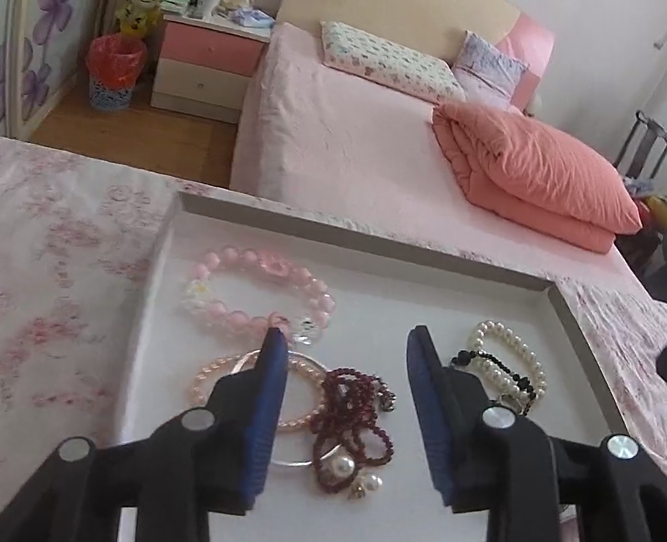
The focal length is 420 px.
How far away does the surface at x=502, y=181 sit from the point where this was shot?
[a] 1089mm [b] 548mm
[a]
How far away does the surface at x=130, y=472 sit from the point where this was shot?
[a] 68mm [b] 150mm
[a]
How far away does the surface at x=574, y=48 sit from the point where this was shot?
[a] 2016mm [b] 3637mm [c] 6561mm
[a]
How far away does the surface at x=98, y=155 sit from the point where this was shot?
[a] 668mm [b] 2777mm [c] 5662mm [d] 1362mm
[d]
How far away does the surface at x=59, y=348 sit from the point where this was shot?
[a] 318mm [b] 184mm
[b]
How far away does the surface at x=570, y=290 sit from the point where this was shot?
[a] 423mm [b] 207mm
[a]
